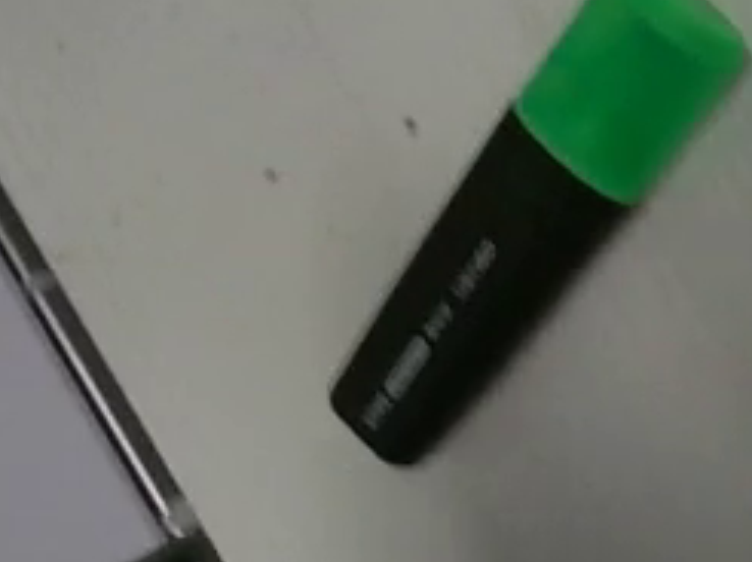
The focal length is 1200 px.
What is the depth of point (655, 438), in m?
0.22
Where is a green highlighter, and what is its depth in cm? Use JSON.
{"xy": [646, 56], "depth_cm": 18.8}
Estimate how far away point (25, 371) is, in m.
0.29
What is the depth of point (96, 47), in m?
0.25
